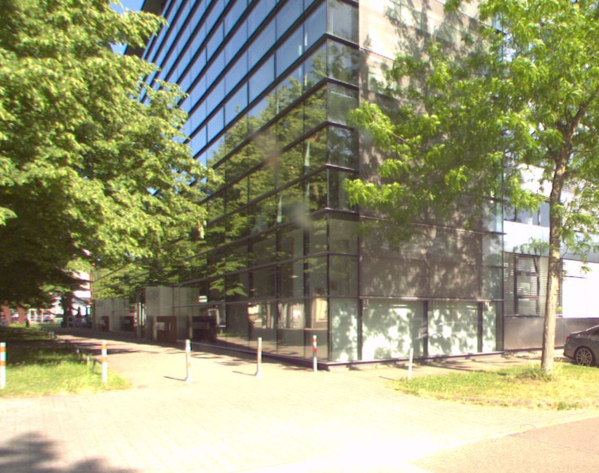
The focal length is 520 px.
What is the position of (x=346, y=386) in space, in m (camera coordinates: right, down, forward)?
(0.95, 3.00, 10.49)

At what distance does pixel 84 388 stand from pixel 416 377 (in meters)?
6.49

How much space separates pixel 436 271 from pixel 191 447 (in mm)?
9774

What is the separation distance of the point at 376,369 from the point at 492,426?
5.98 m

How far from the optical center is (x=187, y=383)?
11690 mm

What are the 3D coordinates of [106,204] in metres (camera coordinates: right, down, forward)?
(-3.72, -0.55, 12.37)

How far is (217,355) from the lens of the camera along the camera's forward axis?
18.3 m

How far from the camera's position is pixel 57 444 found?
23.1 ft

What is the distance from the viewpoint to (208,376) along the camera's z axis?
12.7 meters

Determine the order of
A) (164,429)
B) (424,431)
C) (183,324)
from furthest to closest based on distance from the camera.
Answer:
(183,324), (164,429), (424,431)

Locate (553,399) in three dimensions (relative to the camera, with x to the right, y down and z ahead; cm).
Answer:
(452, 283, 832)

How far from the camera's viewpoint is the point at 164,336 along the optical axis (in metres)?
26.4

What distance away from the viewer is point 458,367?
42.6 feet

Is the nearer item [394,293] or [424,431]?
[424,431]

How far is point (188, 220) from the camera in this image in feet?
53.0

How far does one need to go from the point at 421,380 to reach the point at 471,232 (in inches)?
251

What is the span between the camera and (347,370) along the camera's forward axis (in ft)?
42.2

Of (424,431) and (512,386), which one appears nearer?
(424,431)

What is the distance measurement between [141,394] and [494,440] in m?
6.79

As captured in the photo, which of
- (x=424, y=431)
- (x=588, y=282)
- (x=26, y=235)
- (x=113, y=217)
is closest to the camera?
(x=424, y=431)

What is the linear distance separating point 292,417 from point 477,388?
12.9 ft

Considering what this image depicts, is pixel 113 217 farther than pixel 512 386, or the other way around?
pixel 113 217

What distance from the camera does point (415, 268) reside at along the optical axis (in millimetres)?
14330
